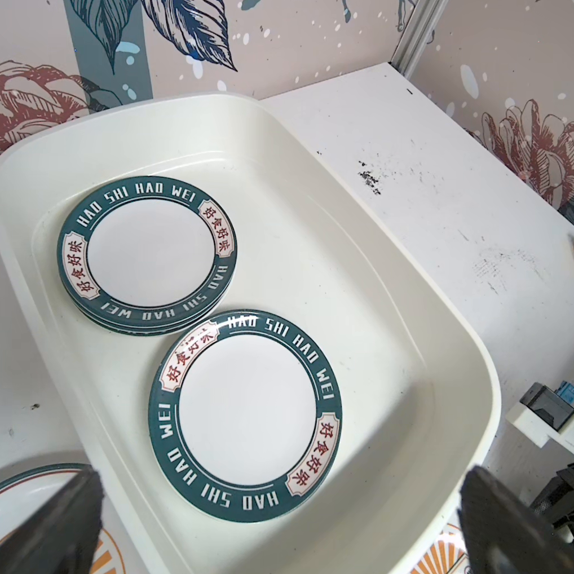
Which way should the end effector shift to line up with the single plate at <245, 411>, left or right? left
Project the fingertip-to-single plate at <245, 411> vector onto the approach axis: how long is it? 0.202 m
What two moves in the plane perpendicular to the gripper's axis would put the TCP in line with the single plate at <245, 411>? 0.032 m left, 0.189 m down
